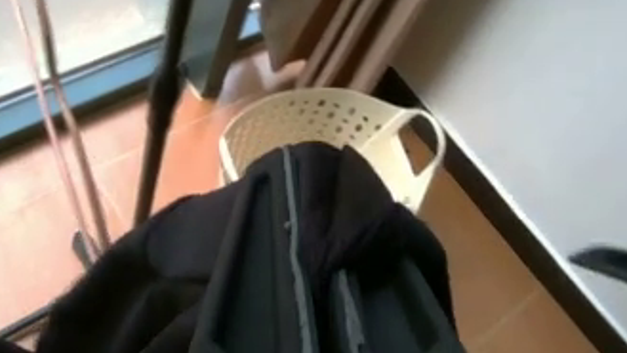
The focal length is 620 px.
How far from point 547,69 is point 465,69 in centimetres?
19.6

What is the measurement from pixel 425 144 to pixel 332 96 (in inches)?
11.06

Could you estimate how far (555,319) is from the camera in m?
1.485

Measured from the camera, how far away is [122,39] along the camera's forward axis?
4.902 ft

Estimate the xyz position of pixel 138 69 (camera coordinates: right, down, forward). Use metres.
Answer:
(-0.430, -0.262, 1.491)

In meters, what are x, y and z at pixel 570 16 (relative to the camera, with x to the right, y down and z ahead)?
(0.467, -0.292, 1.181)

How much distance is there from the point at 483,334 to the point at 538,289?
0.690 feet

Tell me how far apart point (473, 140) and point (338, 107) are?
1.189 ft

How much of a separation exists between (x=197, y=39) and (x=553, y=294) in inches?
41.01

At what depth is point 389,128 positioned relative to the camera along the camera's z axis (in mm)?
1297

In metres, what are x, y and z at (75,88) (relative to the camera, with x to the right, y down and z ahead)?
(-0.558, -0.206, 1.410)

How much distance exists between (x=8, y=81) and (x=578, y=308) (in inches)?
55.13

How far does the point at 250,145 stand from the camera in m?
1.300

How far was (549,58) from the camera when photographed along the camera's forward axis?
4.107ft

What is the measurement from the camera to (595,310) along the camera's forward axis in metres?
1.424

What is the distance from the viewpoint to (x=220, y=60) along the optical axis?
57.49 inches

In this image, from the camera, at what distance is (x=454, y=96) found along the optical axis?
1.480 metres

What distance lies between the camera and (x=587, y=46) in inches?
46.52
